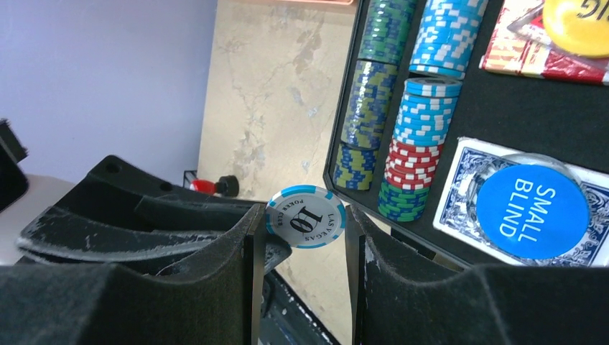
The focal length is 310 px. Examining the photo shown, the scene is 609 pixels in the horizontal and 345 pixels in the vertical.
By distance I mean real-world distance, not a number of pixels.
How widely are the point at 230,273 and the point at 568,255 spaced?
0.177 m

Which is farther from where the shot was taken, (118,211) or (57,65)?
(57,65)

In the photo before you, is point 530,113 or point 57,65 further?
point 57,65

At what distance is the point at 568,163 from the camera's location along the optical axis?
162 mm

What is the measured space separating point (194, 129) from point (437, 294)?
2.341 ft

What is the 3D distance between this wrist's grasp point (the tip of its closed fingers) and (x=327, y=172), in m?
0.158

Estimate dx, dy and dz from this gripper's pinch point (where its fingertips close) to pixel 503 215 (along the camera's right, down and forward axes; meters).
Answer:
(0.108, 0.005, 0.020)

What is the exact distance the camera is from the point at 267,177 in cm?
48.1

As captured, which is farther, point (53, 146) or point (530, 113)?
point (53, 146)

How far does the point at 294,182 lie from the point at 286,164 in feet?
0.095

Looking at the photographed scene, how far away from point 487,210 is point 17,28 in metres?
0.655

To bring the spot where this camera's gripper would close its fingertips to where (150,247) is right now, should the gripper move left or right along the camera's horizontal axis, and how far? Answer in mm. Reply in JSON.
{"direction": "left", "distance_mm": 74}

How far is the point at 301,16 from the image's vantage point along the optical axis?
1.295ft

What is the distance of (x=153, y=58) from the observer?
58.2 centimetres

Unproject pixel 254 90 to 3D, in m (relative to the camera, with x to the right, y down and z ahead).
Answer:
(-0.087, -0.136, 0.489)

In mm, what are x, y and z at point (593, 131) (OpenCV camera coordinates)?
(143, -23, 156)

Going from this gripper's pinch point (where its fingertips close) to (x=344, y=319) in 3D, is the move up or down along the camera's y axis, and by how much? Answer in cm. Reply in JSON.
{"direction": "down", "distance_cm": 15.7}

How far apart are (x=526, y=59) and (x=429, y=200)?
0.105m

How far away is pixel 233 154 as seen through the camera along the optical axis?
557mm

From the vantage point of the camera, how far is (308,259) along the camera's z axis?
0.420m

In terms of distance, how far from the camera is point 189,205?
0.171m

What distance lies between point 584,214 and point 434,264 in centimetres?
12.1

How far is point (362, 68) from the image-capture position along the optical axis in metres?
0.244

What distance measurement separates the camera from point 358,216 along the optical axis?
0.121 meters

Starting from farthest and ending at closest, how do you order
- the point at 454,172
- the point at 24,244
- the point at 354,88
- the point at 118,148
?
the point at 118,148 > the point at 354,88 > the point at 454,172 > the point at 24,244

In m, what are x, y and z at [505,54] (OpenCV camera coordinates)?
(0.111, -0.070, 0.175)

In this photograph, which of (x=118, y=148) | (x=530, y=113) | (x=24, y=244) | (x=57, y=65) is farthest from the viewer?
(x=118, y=148)
